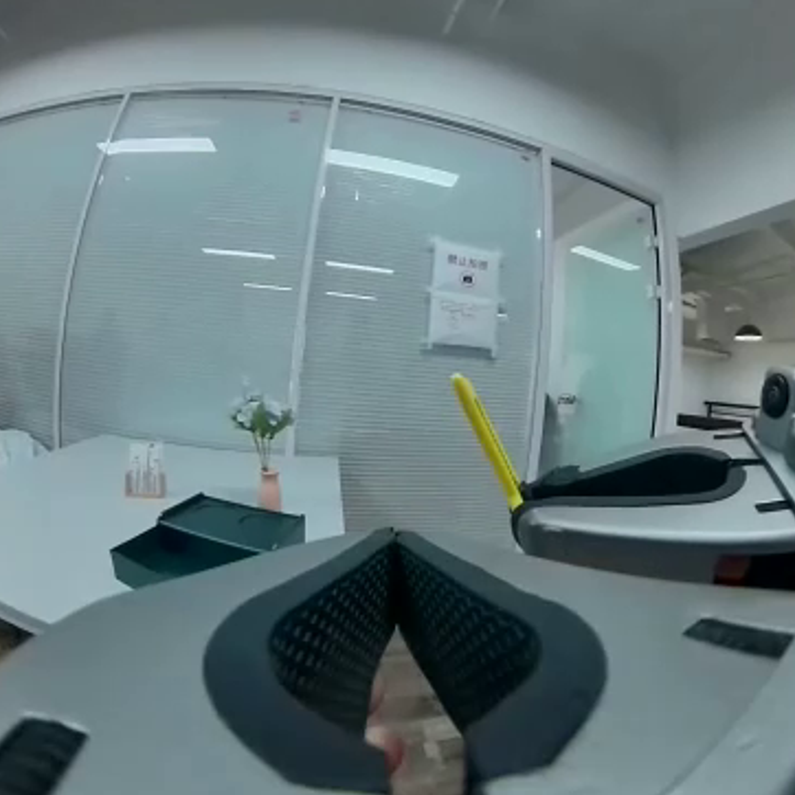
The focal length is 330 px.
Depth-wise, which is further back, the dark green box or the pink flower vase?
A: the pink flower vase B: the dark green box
A
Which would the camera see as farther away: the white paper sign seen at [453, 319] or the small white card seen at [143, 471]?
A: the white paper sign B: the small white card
A
